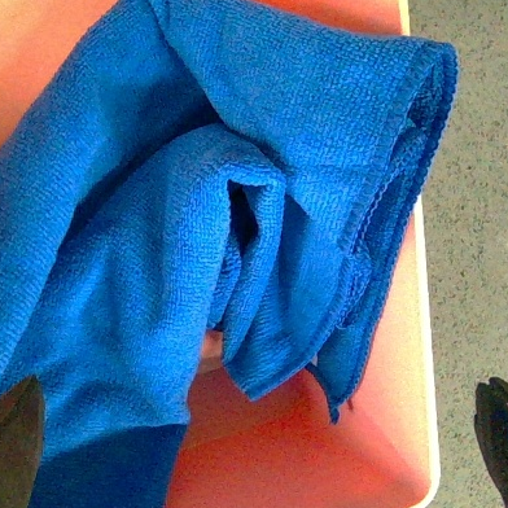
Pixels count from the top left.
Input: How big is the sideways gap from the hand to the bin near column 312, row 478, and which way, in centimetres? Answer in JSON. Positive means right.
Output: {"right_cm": 3.8}
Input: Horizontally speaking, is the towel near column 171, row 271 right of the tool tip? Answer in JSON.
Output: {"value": false}
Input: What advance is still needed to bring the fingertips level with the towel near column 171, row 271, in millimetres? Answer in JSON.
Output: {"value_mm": 87}
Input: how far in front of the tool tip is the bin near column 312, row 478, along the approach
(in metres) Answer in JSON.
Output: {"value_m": 0.079}
